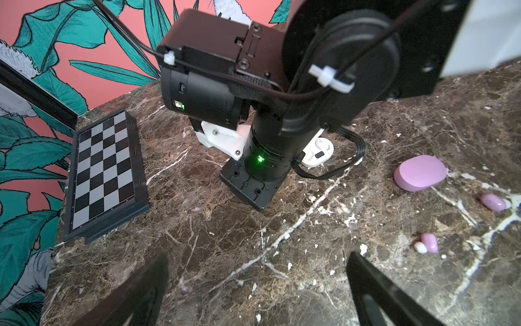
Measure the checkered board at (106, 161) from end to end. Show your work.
Physical size ≈ 24.6 cm
Opposite edges: (106, 117), (106, 232)
Size in pixels = 232 - 117 = 115 px
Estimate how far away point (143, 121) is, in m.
0.456
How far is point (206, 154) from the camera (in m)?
0.371
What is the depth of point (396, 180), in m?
0.271
